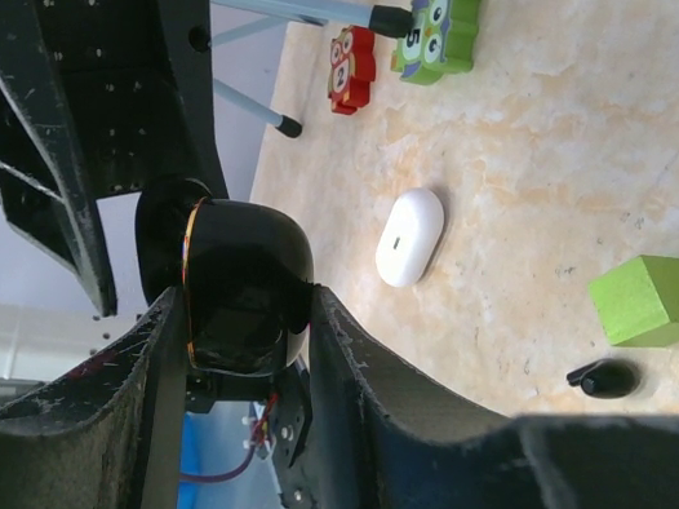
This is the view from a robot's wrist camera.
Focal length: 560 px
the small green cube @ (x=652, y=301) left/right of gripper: right
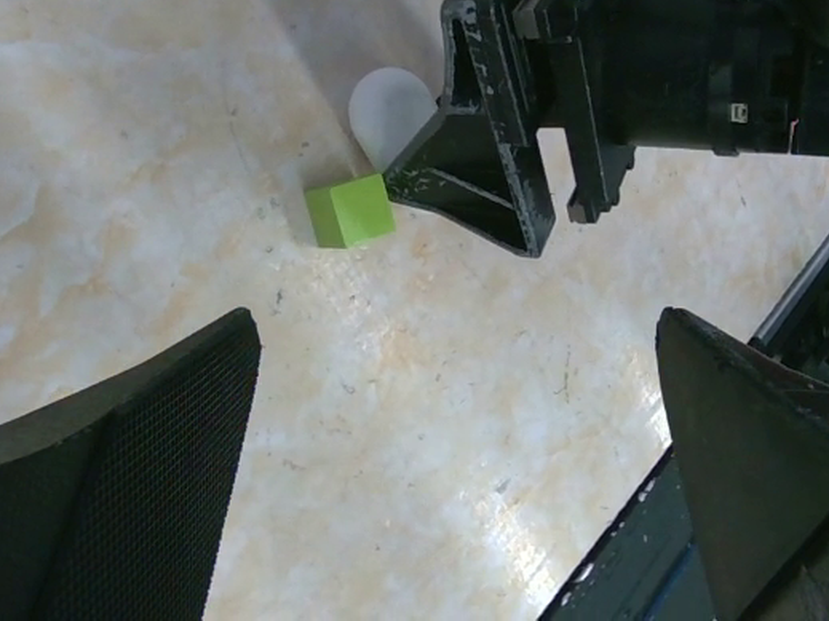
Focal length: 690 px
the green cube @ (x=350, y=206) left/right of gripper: left
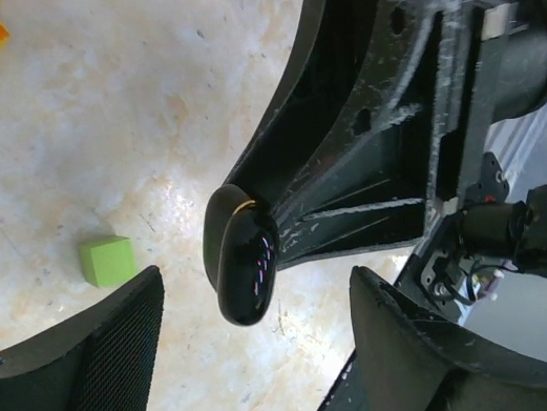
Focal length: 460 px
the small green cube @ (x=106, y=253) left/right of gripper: left
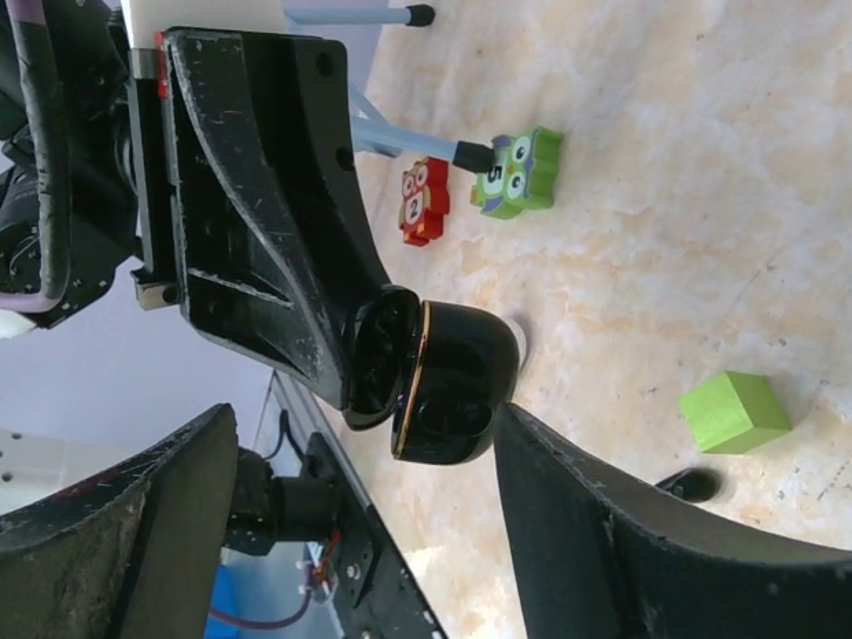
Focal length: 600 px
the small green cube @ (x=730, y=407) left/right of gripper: right
